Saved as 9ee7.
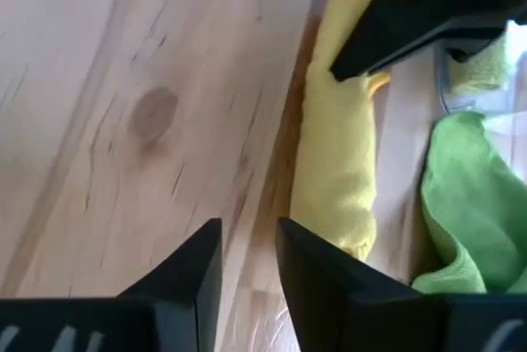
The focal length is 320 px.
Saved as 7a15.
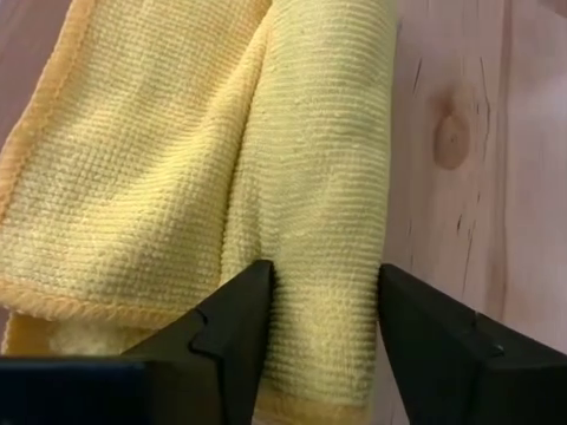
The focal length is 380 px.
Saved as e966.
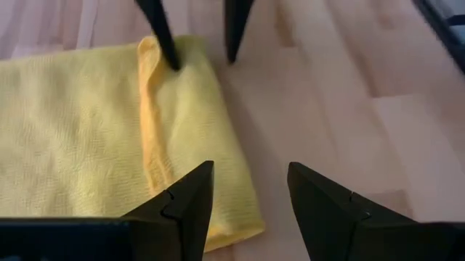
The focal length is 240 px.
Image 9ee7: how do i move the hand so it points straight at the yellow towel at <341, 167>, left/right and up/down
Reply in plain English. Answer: Jog 5.0 centimetres to the right and 0.4 centimetres up.
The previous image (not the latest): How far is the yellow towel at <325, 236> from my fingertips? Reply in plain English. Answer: 1.8 centimetres in a straight line.
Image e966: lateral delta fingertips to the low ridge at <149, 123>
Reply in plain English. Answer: Looks like 6.5 centimetres to the left.
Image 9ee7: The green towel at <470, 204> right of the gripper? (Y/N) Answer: Y
